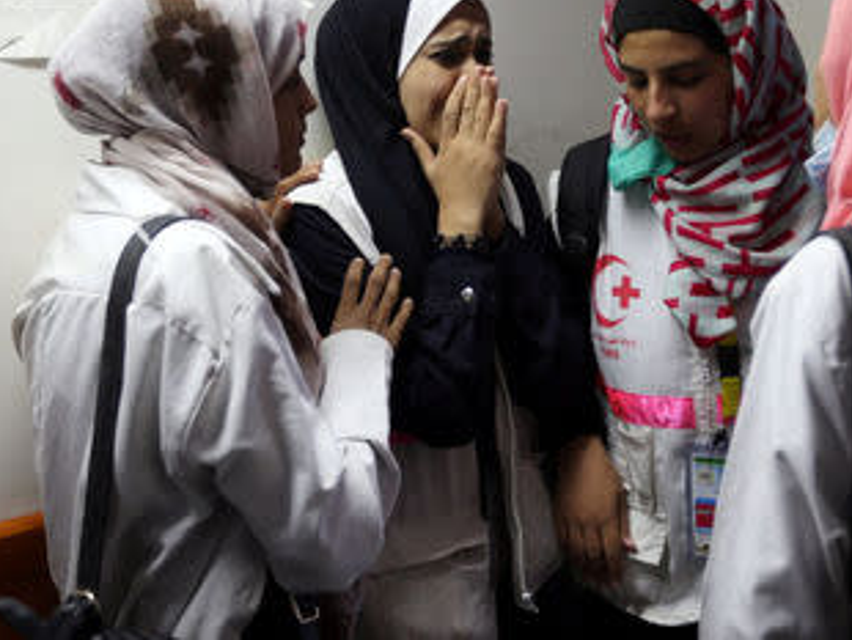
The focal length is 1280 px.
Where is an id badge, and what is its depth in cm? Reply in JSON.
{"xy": [704, 490], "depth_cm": 150.3}
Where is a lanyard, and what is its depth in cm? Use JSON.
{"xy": [718, 388], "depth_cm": 150.9}
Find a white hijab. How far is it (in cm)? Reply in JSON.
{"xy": [199, 97], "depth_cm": 123.1}
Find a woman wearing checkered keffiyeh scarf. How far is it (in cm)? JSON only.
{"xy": [682, 259], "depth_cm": 152.9}
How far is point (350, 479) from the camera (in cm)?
120.8
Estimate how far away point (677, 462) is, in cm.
150.8
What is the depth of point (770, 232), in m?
1.542
